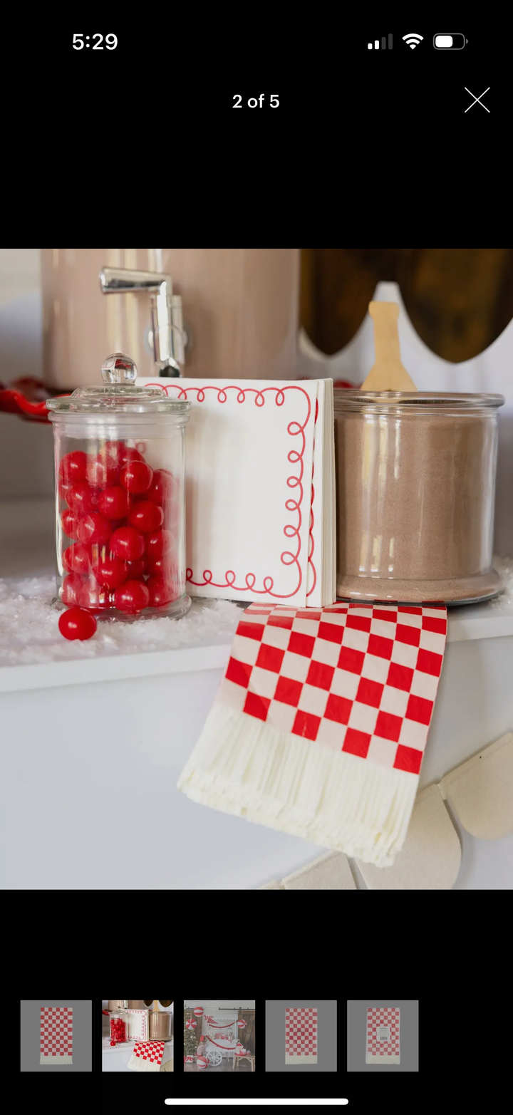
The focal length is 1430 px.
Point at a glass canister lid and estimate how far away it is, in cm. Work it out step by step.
Pixel: (120, 394)
Edge pixels: (47, 400), (189, 404)
Size in pixels = √((189 − 47)² + (404 − 400)²) = 142 px
Real size ≈ 8.3 cm
Depth = focal length × real size / size in pixels = 1430 × 8.3 / 142 = 83.6 cm
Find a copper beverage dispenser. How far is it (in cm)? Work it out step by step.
Pixel: (169, 279)
Edge pixels: (43, 310), (296, 310)
Size in pixels = 296 − 43 = 253 px
Real size ≈ 18.4 cm
Depth = focal length × real size / size in pixels = 1430 × 18.4 / 253 = 104.0 cm
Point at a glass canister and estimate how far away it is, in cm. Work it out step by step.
Pixel: (120, 497)
Edge pixels: (116, 353), (125, 618)
Size in pixels = √((125 − 116)² + (618 − 353)²) = 265 px
Real size ≈ 15.3 cm
Depth = focal length × real size / size in pixels = 1430 × 15.3 / 265 = 82.6 cm
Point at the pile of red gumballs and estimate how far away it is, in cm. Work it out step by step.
Pixel: (118, 531)
Edge pixels: (110, 442), (127, 613)
Size in pixels = √((127 − 110)² + (613 − 442)²) = 172 px
Real size ≈ 9.9 cm
Depth = focal length × real size / size in pixels = 1430 × 9.9 / 172 = 82.3 cm
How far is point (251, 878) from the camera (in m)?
0.82
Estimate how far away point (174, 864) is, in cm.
80.7
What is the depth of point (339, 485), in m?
0.86
